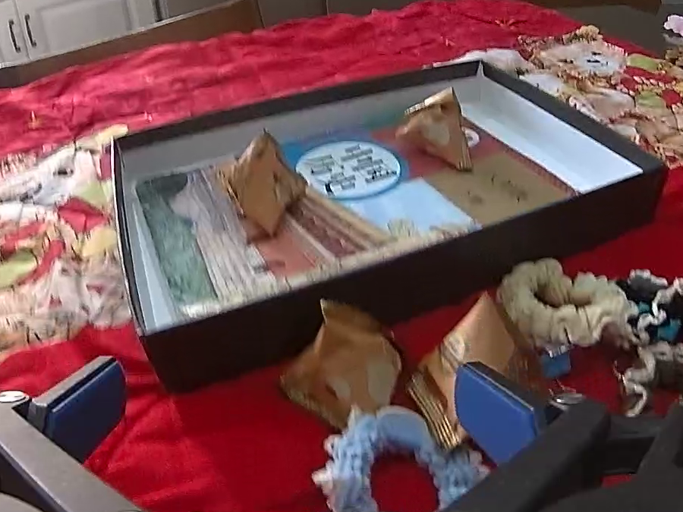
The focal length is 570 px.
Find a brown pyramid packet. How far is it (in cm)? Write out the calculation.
Position in the image: (431, 124)
Opposite edges: (405, 140), (462, 128)
Apparent size = √((462 - 405)² + (140 - 128)²) = 58 px
Actual size ≈ 4.2 cm
Distance = focal length × actual size / apparent size = 570 × 4.2 / 58 = 41.3 cm
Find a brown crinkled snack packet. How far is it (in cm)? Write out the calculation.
Position in the image: (350, 368)
Opposite edges: (321, 417), (373, 319)
Apparent size = √((373 - 321)² + (417 - 319)²) = 111 px
Actual size ≈ 4.7 cm
Distance = focal length × actual size / apparent size = 570 × 4.7 / 111 = 24.1 cm
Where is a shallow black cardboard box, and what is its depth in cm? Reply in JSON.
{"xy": [190, 354], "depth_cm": 24.2}
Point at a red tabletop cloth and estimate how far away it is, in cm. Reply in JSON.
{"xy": [233, 447], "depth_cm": 22.5}
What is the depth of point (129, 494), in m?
0.207
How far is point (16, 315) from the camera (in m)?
0.306
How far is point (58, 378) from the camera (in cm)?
26.2
